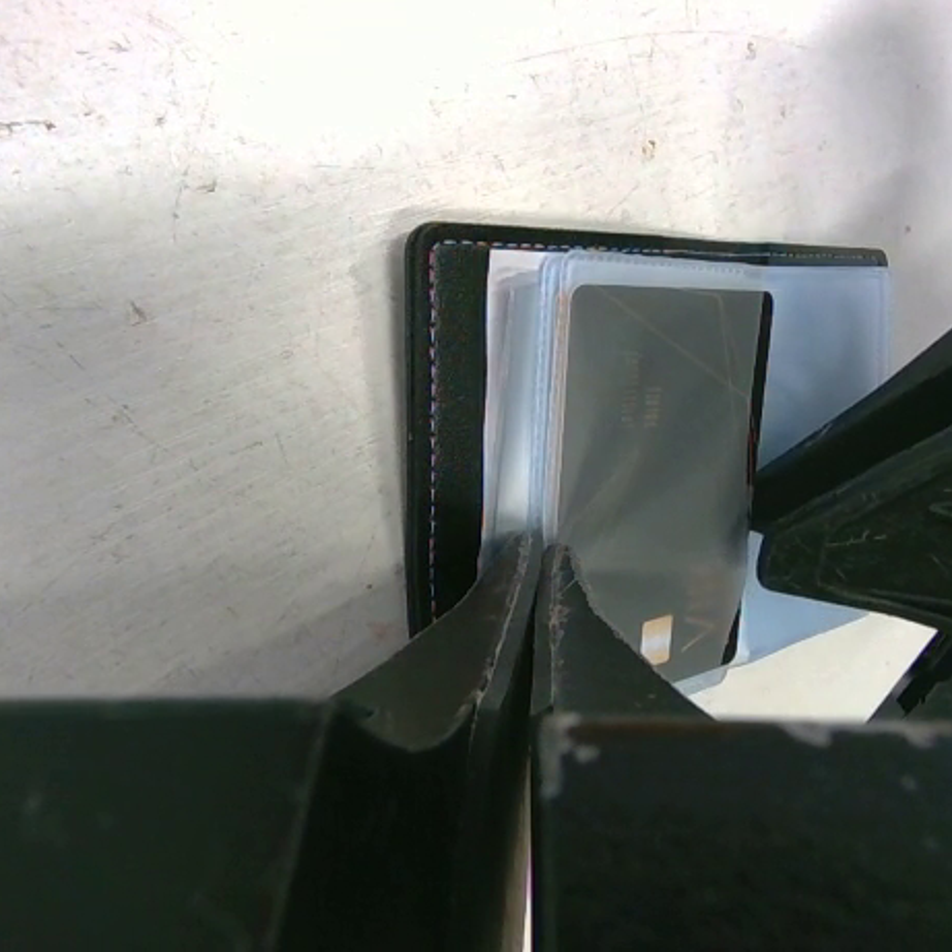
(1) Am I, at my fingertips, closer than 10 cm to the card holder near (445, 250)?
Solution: yep
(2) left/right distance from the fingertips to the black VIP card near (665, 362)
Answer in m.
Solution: 0.023 m right
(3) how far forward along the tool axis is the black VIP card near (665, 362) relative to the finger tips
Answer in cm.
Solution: 3.3 cm
